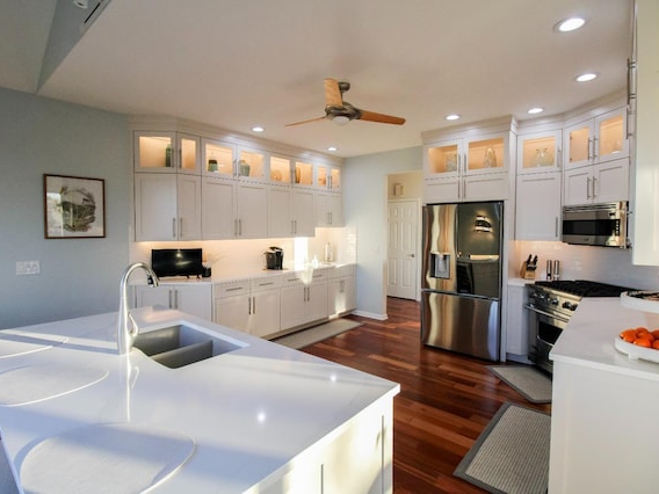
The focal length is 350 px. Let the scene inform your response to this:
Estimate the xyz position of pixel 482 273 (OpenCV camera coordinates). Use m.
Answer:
(1.70, 0.29, 3.98)

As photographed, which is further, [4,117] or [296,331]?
[296,331]

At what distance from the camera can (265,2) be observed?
5.94 feet

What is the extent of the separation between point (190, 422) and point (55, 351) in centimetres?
107

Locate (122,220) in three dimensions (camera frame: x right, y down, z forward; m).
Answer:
(-2.16, -0.27, 3.64)

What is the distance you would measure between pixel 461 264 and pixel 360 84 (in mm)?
2349

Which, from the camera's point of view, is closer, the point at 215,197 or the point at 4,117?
the point at 4,117

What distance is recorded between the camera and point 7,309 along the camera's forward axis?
9.68 ft

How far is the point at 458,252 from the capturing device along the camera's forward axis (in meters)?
4.11

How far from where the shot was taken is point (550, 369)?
11.3 ft

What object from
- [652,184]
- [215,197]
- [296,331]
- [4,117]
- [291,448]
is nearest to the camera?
[291,448]

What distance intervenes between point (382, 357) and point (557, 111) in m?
3.18

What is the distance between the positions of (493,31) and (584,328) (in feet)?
5.96

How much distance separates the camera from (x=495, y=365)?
3837mm

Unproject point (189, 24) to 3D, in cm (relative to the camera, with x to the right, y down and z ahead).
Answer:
(-80, -127, 200)

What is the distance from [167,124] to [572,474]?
422 cm

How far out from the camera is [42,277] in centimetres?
313

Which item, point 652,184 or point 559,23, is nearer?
point 652,184

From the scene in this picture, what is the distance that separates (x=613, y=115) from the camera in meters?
3.21

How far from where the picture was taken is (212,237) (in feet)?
13.5

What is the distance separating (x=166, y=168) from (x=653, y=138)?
12.7 ft

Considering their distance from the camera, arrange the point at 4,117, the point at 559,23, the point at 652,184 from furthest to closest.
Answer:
the point at 4,117 → the point at 559,23 → the point at 652,184

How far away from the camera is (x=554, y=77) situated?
2.77 m
